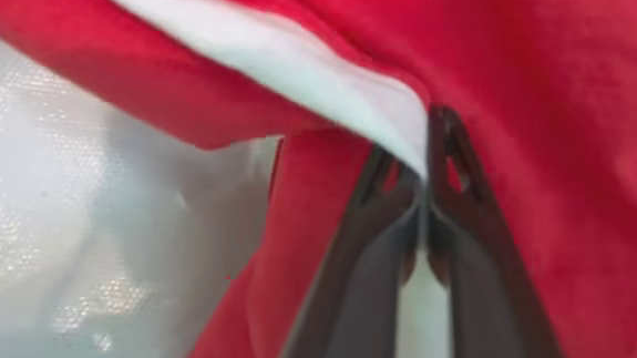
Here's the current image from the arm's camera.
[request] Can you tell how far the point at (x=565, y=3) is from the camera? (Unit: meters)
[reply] 0.096 m, roughly.
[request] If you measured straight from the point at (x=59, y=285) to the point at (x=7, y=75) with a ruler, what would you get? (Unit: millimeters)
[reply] Looks like 59 mm.
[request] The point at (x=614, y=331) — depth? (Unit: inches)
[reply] Roughly 4.3 in.
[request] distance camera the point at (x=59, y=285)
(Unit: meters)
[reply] Estimated at 0.167 m.
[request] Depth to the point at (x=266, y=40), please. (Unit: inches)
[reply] The camera is 4.1 in from the point at (x=266, y=40).
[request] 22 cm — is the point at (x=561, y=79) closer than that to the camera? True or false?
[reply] true
